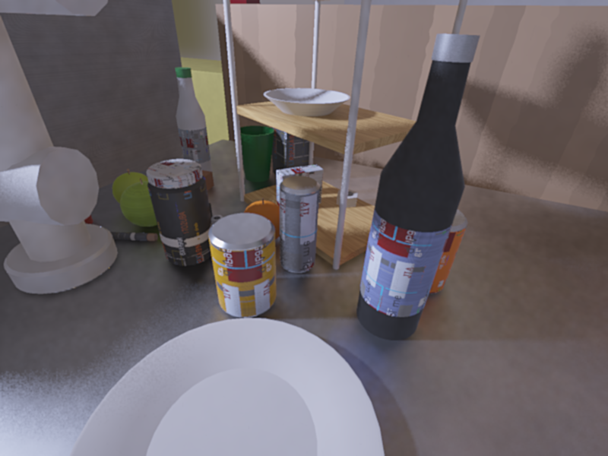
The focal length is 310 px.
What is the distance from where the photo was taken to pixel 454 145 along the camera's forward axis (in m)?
0.255

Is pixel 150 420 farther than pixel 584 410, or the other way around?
pixel 584 410

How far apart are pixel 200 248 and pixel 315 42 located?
444mm

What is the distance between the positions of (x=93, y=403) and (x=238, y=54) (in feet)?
2.926

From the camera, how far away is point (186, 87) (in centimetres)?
62.7

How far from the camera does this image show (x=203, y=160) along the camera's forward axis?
702 millimetres

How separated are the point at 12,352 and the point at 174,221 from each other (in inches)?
8.42

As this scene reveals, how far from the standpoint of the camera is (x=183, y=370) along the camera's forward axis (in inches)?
12.08

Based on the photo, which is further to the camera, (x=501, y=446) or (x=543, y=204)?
(x=543, y=204)

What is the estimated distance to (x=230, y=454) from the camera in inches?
9.95

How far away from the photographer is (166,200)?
1.285 feet

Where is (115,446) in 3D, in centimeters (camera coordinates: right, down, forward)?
(-15.2, 17.6, 24.8)

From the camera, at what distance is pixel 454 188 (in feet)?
0.856

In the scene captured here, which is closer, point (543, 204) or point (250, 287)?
point (250, 287)

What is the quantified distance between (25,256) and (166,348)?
261 mm

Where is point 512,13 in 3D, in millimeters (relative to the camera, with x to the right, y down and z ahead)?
(410, -421, 604)

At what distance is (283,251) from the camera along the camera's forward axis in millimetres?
438
